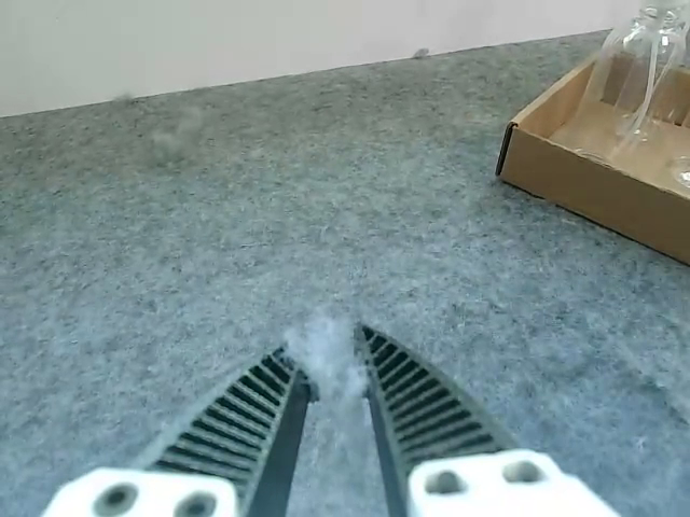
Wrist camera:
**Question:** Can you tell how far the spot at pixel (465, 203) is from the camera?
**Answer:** Around 30.7 centimetres.

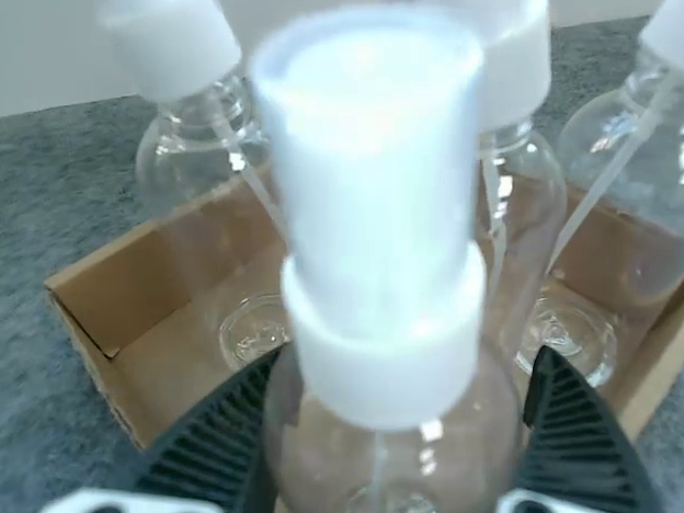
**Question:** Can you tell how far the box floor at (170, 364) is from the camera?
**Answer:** Around 18.1 centimetres.

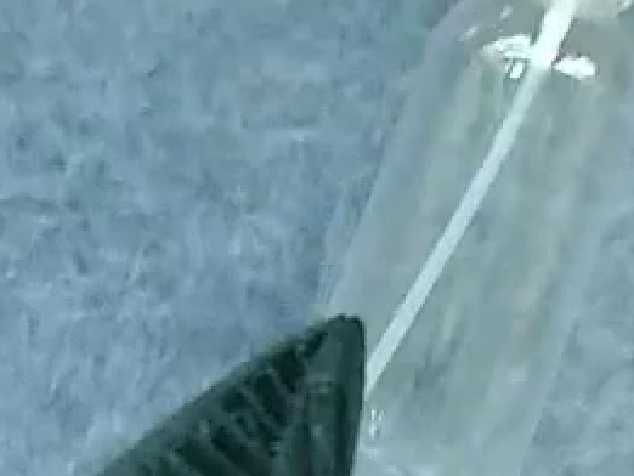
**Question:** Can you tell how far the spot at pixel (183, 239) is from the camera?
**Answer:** Around 22.9 centimetres.

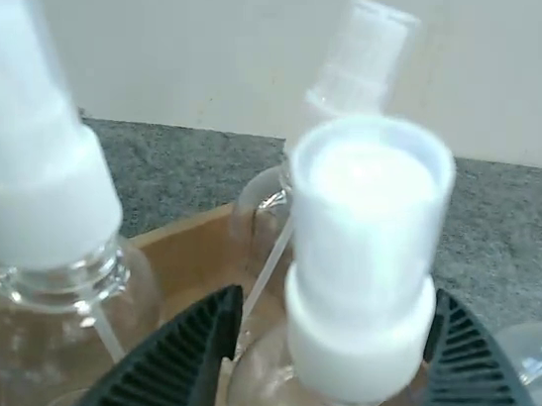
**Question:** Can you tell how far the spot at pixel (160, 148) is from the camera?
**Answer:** Around 28.4 centimetres.

